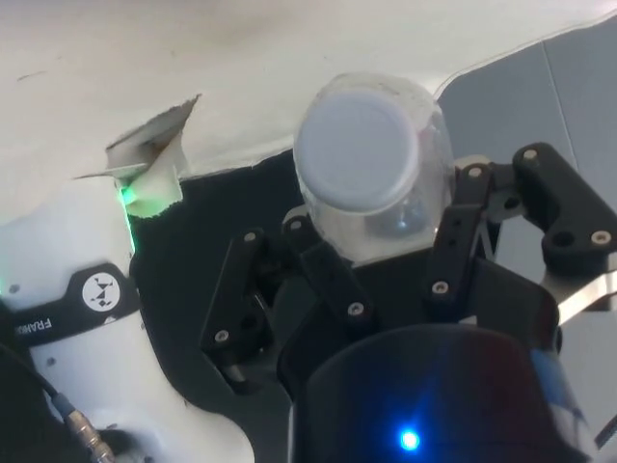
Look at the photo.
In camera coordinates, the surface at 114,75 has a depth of 34.8 cm.
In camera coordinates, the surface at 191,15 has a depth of 29.3 cm.
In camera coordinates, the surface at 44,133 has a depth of 42.6 cm.
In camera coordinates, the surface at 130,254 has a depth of 63.1 cm.
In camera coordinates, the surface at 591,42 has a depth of 116.0 cm.
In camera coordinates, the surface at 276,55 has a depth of 40.7 cm.
